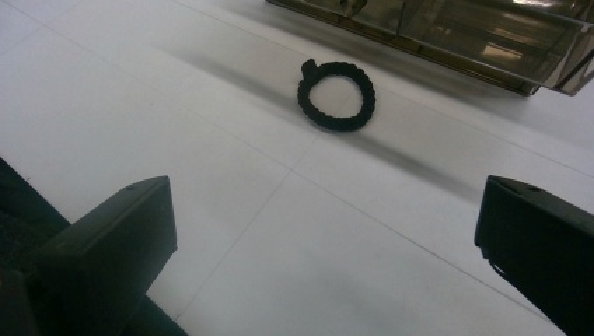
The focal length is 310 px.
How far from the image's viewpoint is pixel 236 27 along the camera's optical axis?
0.897 feet

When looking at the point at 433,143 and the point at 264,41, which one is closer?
the point at 433,143

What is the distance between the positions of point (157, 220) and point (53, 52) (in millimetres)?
300

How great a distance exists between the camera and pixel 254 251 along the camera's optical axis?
0.581ft

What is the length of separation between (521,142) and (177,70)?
0.260 metres

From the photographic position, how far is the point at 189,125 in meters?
0.225

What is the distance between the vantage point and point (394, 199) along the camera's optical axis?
0.606 feet

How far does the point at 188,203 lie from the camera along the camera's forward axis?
195mm

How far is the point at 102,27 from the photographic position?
0.953 ft

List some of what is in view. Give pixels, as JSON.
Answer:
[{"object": "ring", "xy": [336, 95]}, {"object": "box", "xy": [461, 34]}]

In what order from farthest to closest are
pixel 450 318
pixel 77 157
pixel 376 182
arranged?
pixel 77 157, pixel 376 182, pixel 450 318

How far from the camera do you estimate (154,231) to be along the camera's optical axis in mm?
76

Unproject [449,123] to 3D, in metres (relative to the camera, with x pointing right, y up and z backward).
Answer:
(0.104, 0.030, -0.206)

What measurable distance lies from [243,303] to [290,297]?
2.6 centimetres

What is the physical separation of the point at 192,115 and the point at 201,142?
0.087 ft

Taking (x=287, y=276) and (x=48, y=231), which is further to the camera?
(x=48, y=231)

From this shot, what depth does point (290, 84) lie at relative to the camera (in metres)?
0.235

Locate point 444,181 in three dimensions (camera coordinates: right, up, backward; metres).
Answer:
(0.092, -0.009, -0.187)
